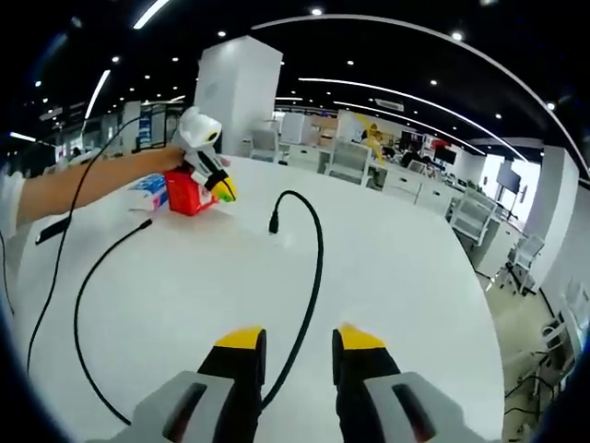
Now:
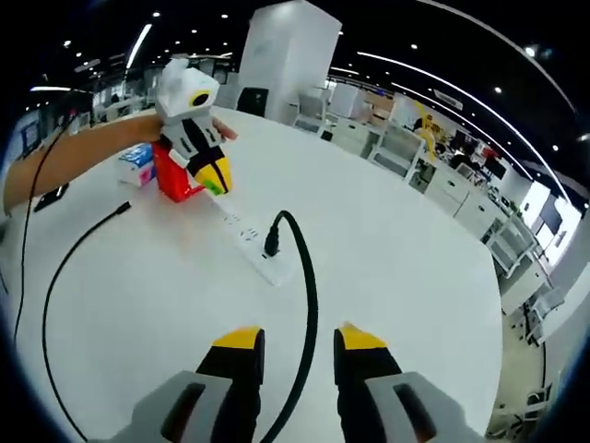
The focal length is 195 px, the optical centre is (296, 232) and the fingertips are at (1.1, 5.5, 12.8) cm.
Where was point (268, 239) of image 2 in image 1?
[271, 221]
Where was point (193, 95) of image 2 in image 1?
[210, 131]
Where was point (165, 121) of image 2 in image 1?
[187, 151]
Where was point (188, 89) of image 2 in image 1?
[207, 127]
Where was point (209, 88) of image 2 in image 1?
[218, 127]
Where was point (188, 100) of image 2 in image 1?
[207, 135]
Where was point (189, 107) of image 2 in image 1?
[205, 141]
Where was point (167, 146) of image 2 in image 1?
[187, 170]
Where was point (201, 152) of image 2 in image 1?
[214, 173]
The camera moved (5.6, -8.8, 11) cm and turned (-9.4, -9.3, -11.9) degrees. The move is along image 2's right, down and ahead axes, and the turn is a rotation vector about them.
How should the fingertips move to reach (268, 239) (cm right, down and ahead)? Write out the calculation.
In image 1: (271, 221)
Lens distortion: small
Corrected for the turn = (271, 221) rotated by (9.4, 9.3, 11.9) degrees = (309, 187)
Shift in y = 187 - 239 = -52 px
Pixels from centre = 187 - 232 = -45 px
Depth = (focal length * move down - pixels from centre * move ahead) / shift = (195 * (-8.8) - (-45) * 11) / (-52) = (-1716 - (-495)) / (-52) = -1221 / (-52) = 23.5 cm
Right of the camera = (x - centre x) * depth / focal length = (268 - 296) * 23.5 / 195 = -3.4 cm
Down from the camera = (y - centre y) * depth / focal length = (239 - 232) * 23.5 / 195 = 0.8 cm
From the fingertips = (right, down, depth) - fingertips = (-3.4, 0.8, 23.5) - (1.1, 5.5, 12.8) = (-4.5, -4.7, 10.7) cm
Is that point where the fingertips would close? no
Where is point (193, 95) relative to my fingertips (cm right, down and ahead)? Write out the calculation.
In image 1: (210, 131)
Lens distortion: too large to triangulate
Estimated depth ~ 16.2 cm
Right of the camera ~ -12.2 cm
Down from the camera ~ -16.1 cm
From the fingertips = (right, down, depth) - fingertips = (-12.2, -16.1, 16.2) - (1.1, 5.5, 12.8) = (-13.3, -21.6, 3.4) cm
Is that point where the fingertips would close? no
